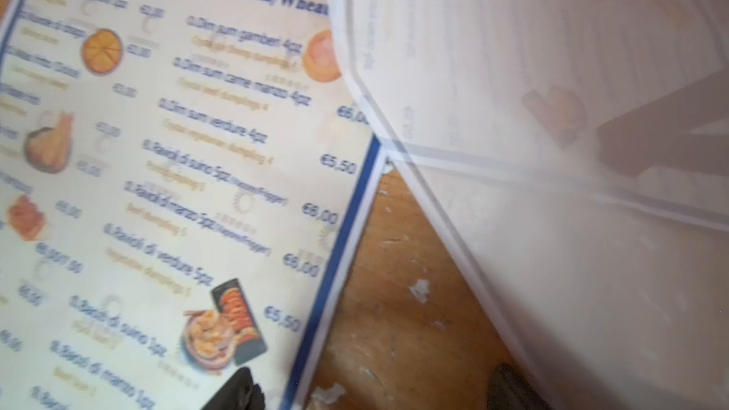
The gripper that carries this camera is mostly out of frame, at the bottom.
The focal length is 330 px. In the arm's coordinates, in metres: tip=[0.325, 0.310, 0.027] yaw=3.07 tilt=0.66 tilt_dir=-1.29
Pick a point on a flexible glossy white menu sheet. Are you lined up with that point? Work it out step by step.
Flexible glossy white menu sheet: pixel (146, 209)
Where the gripper would land if lowered straight down: (385, 371)
Error right in the picture ~ -0.098 m
Error up in the picture ~ 0.050 m
Picture right, in the arm's axes = (cos(yaw), sin(yaw)) = (cos(3.07), sin(3.07)) = (-0.997, 0.072)
Picture up, in the arm's axes = (-sin(yaw), cos(yaw)) = (-0.072, -0.997)
Move = error right * picture right + error up * picture up = -0.098 * (-0.997, 0.072) + 0.050 * (-0.072, -0.997) = (0.094, -0.057) m
Target = tip + move = (0.325, 0.310) + (0.094, -0.057) = (0.419, 0.253) m
Length of the move = sqrt(0.094**2 + (-0.057)**2) = 0.110 m
Lined up (within 0.02 m)? 0.110 >= 0.02, so no
